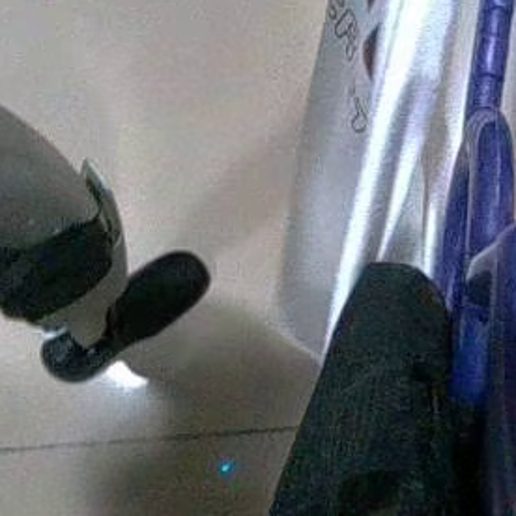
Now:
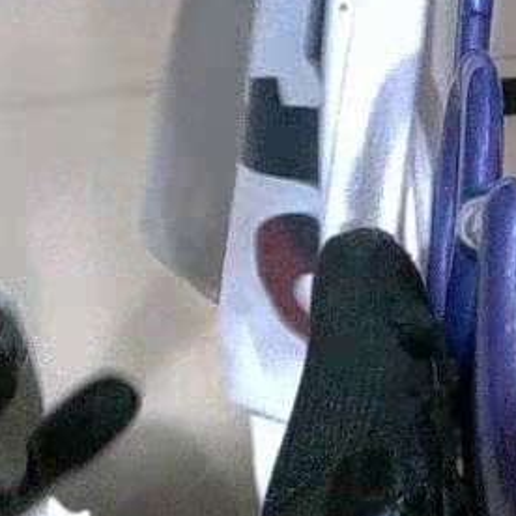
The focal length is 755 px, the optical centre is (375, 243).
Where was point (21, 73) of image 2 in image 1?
out of view
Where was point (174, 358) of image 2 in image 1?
[244, 242]
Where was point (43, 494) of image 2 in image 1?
[117, 355]
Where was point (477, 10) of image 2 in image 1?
moved
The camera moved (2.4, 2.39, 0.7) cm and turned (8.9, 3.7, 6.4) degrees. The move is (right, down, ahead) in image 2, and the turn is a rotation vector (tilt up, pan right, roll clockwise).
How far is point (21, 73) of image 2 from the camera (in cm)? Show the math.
In image 1: out of view, so can't triangulate
Estimated depth ≈ 92.3 cm
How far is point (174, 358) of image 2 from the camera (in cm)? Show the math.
In image 1: (244, 242)
Lens distortion: small
Corrected for the turn = (244, 242) rotated by (-8.9, -3.7, -6.4) degrees = (198, 379)
Shift in x = 198 - 174 = 24 px
Pixels from centre = 198 - 375 = -177 px
Depth = (focal length * move right - pixels from centre * move ahead) / shift = (755 * 2.4 - (-177) * 0.7) / 24 = (1812 - (-123.9)) / 24 = 1935.9 / 24 = 80.7 cm
